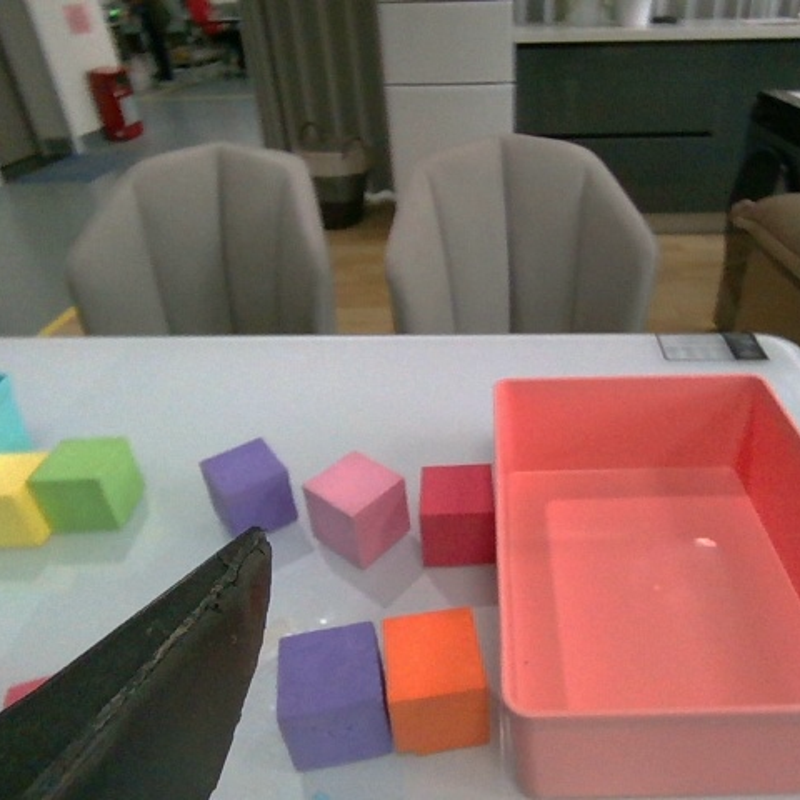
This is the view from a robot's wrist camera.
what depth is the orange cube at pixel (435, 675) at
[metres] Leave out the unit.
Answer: 0.402
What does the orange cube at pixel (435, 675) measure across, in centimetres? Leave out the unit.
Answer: 5.9
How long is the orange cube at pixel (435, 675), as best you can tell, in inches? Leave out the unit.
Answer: 3.4
